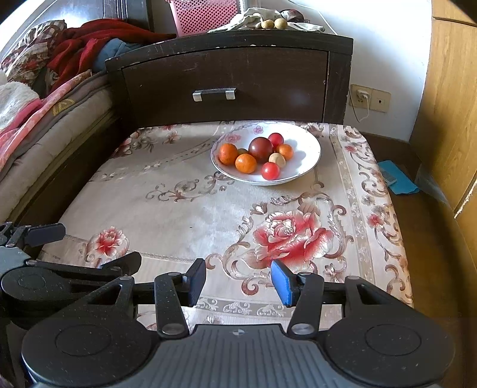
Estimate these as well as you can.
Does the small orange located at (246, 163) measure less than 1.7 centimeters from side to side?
no

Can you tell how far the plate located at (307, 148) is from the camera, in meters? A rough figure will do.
Maybe 0.37 meters.

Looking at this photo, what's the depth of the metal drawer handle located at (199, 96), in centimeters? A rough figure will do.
Its depth is about 42 centimeters.

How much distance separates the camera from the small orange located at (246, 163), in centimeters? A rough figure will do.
The camera is 34 centimeters from the small orange located at (246, 163).

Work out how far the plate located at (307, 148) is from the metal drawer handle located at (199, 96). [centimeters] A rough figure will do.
Close to 25 centimeters.

